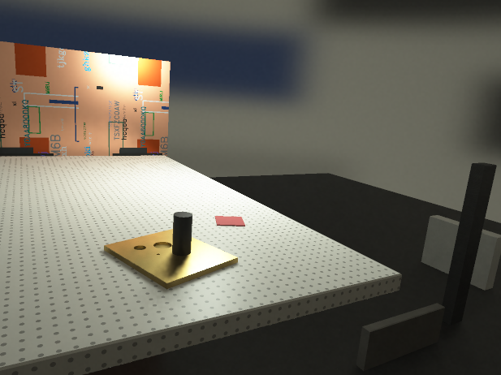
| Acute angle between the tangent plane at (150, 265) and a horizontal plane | 0 degrees |
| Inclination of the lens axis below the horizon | 13 degrees |
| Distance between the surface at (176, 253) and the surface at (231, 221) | 0.22 m |
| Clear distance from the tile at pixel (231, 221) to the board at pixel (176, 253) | 0.09 m |
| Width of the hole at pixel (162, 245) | 0.03 m |
